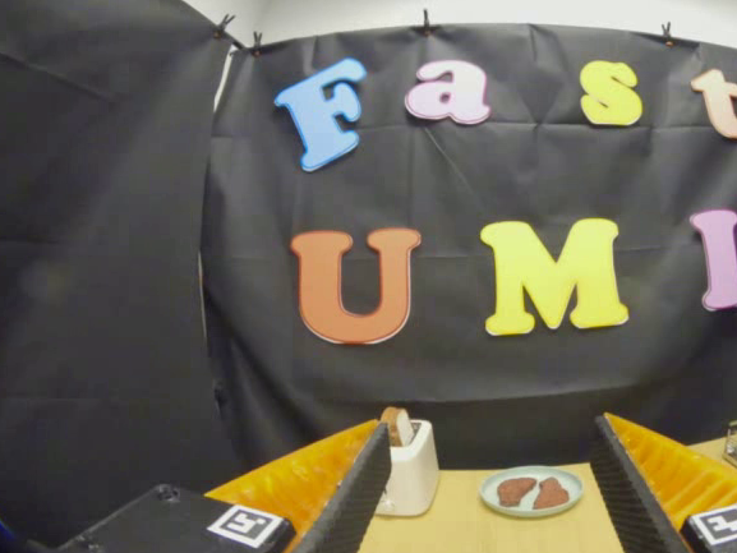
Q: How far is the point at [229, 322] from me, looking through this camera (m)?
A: 1.043
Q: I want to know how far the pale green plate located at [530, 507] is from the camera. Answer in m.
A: 0.617
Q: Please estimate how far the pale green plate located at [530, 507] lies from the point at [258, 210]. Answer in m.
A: 0.995
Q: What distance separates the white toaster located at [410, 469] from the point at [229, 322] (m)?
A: 0.625
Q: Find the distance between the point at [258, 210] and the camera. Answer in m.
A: 1.071
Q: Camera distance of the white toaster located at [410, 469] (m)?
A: 0.647
